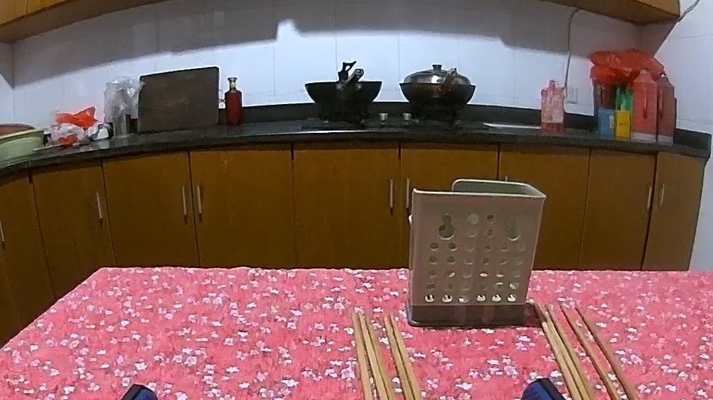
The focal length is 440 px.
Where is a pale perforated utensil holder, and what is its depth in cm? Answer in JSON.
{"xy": [473, 244], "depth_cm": 41.4}
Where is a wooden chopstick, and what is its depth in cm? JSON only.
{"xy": [360, 339], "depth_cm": 42.1}
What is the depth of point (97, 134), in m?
1.88
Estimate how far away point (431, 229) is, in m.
0.41
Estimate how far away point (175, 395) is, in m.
0.33
